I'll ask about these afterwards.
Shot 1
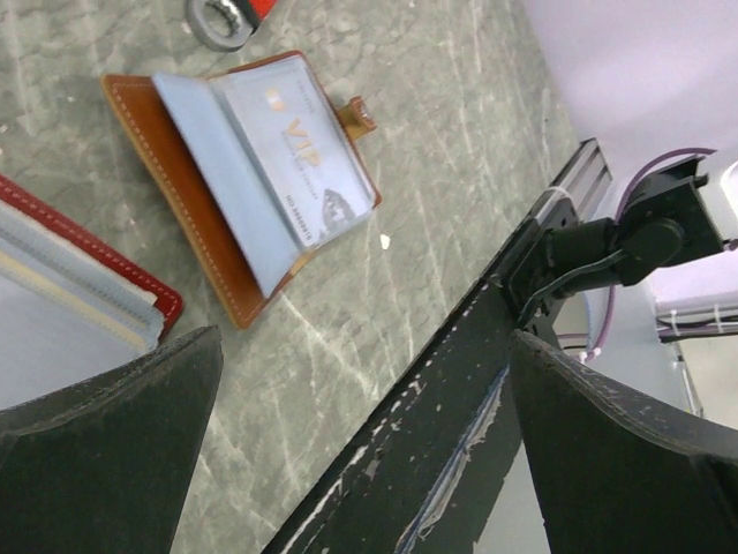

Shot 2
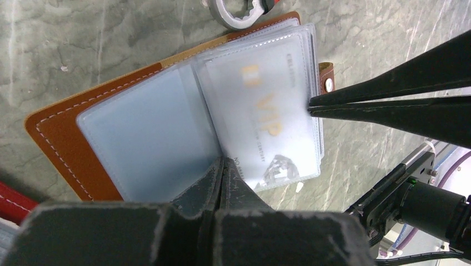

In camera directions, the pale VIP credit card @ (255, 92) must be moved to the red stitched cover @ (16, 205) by 9.8cm to the left, 5.1cm down and 3.4cm back.
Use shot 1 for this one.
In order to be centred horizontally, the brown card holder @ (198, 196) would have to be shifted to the right.
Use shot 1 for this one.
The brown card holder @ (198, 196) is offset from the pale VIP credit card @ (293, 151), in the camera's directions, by 2.4cm to the left, 3.5cm down and 7.0cm back.
